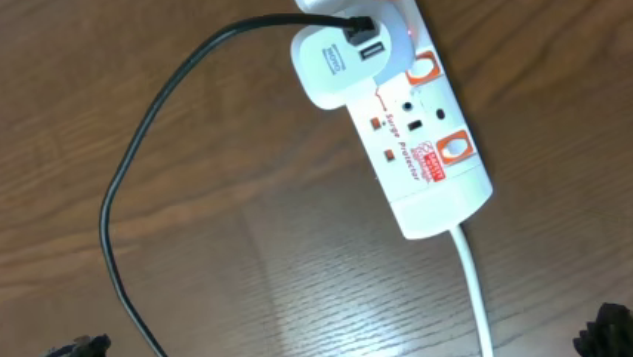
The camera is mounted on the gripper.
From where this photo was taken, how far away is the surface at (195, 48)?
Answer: The surface at (195, 48) sits about 352 millimeters away.
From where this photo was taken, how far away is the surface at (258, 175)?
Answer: The surface at (258, 175) sits about 358 millimeters away.
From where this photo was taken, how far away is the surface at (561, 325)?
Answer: The surface at (561, 325) sits about 334 millimeters away.
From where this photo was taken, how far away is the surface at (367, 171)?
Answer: The surface at (367, 171) sits about 342 millimeters away.
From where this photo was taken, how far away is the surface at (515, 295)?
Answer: The surface at (515, 295) sits about 337 millimeters away.
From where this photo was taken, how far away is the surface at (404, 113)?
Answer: The surface at (404, 113) sits about 306 millimeters away.
